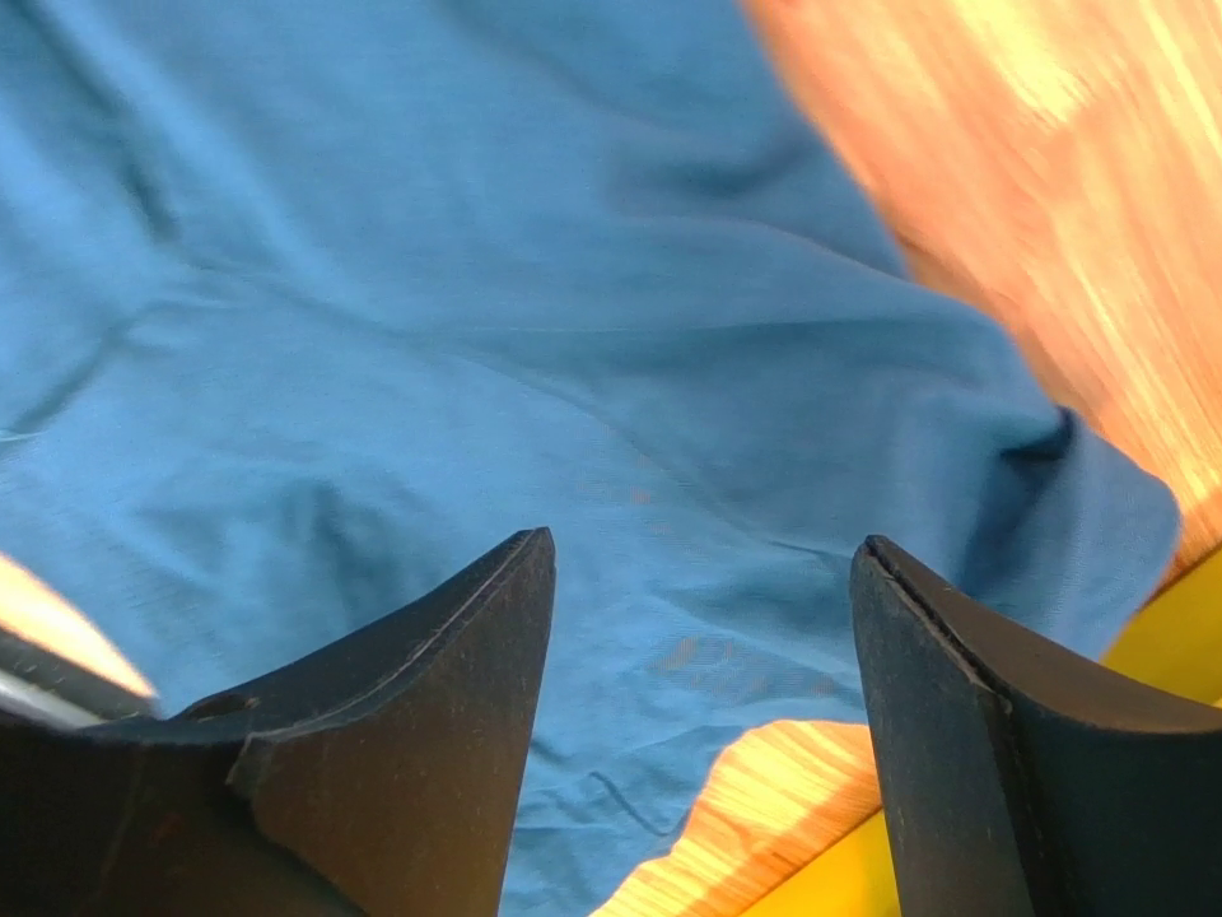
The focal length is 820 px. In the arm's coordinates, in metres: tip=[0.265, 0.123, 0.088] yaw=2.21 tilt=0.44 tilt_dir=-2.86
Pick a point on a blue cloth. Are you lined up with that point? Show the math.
Blue cloth: at (391, 278)
Going straight down, the gripper lands at: (654, 391)
Gap right in the picture: about -0.061 m
Gap up in the picture: about 0.033 m
Picture right, in the arm's axes = (cos(yaw), sin(yaw)) = (cos(2.21), sin(2.21)) = (-0.597, 0.803)
Picture up, in the arm's axes = (-sin(yaw), cos(yaw)) = (-0.803, -0.597)
Move = gap right * picture right + gap up * picture up = -0.061 * (-0.597, 0.803) + 0.033 * (-0.803, -0.597) = (0.010, -0.069) m
Goal = tip + move = (0.265, 0.123) + (0.010, -0.069) = (0.275, 0.054) m
Length of the move = sqrt(0.010^2 + (-0.069)^2) = 0.070 m
Lined up (within 0.02 m)? 0.070 >= 0.02, so no
